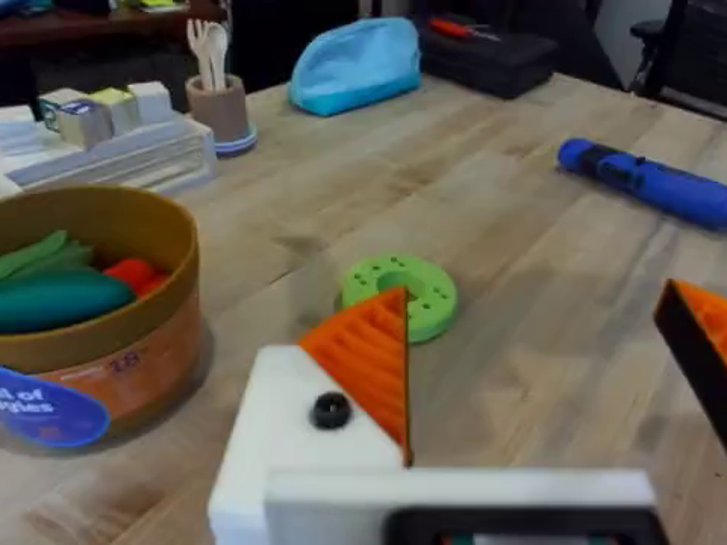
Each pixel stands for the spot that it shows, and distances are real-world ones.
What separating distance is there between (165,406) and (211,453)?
42 millimetres

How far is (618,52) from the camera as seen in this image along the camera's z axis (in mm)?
2332

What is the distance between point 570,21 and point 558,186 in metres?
1.233

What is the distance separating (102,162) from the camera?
499 millimetres

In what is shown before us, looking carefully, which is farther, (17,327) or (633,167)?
(633,167)

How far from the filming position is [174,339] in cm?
30.9

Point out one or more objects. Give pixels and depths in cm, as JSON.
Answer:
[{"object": "blue label", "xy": [17, 401], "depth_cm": 27.9}]

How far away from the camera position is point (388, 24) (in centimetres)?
75.5

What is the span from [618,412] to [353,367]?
0.261 meters

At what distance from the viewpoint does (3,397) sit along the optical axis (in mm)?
277

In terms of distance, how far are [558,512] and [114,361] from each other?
23.4cm

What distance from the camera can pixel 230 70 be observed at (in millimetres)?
2597

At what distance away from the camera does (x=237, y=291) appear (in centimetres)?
43.5

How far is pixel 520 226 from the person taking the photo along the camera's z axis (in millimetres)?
538

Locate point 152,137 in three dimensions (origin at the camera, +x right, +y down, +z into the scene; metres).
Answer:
(-0.195, -0.126, 0.528)

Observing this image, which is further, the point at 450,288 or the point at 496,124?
the point at 496,124

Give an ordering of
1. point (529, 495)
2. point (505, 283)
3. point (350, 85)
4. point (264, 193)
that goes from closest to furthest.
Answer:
point (529, 495) → point (505, 283) → point (264, 193) → point (350, 85)

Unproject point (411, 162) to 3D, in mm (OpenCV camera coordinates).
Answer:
(56, -126, 634)
